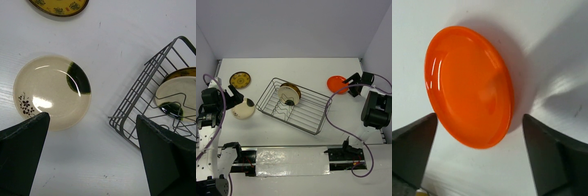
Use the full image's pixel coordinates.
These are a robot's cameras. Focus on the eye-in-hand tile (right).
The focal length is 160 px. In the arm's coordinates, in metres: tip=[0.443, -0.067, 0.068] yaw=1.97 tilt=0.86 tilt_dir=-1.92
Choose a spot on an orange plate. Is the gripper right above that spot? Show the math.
Orange plate: at (469, 86)
Spot straight below the gripper: (503, 105)
Gap right in the image ~ -0.053 m
Gap up in the image ~ 0.013 m
Image right, in the arm's axes = (cos(yaw), sin(yaw)) = (cos(1.97), sin(1.97)) = (-0.389, 0.921)
Image up, in the arm's axes = (-sin(yaw), cos(yaw)) = (-0.921, -0.389)
Move = gap right * image right + gap up * image up = -0.053 * (-0.389, 0.921) + 0.013 * (-0.921, -0.389) = (0.009, -0.054) m
New position = tip + move = (0.443, -0.067) + (0.009, -0.054) = (0.452, -0.121) m
Distance to move = sqrt(0.009**2 + (-0.054)**2) = 0.055 m
Lined up (within 0.02 m)? 0.055 >= 0.02, so no
